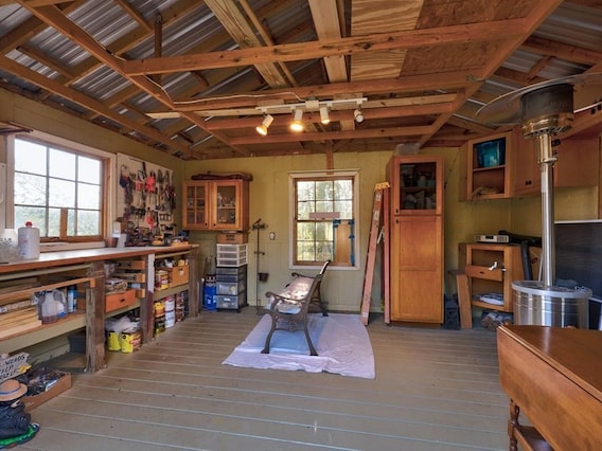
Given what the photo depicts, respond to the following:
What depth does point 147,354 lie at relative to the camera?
2.87 m

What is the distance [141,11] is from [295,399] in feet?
10.1

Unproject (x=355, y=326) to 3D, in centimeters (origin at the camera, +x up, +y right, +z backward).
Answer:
(-127, 68, -379)

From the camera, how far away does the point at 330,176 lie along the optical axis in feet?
15.3

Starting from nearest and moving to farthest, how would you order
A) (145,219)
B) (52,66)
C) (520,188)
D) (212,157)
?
1. (52,66)
2. (520,188)
3. (145,219)
4. (212,157)

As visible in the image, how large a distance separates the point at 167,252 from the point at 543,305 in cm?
358

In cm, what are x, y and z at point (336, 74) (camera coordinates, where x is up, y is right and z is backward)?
(124, 29, -248)

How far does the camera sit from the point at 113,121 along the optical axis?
11.1ft

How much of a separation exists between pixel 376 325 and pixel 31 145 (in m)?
4.21

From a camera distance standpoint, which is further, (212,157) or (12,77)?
(212,157)

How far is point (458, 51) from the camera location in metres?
2.16

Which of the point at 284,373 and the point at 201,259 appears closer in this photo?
the point at 284,373

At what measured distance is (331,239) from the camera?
15.5ft

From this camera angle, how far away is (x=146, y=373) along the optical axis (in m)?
2.50

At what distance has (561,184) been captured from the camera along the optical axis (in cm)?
285

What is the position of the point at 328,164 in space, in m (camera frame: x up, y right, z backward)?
(0.94, 0.41, -4.64)

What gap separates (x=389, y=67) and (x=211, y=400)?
2841mm

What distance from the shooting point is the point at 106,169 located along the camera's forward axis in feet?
11.4

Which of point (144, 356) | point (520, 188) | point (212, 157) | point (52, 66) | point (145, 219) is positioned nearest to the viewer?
point (52, 66)

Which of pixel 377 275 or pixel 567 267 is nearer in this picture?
pixel 567 267

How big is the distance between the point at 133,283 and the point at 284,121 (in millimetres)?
2378

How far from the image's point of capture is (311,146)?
4.74 m

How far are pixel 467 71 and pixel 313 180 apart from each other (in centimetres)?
265
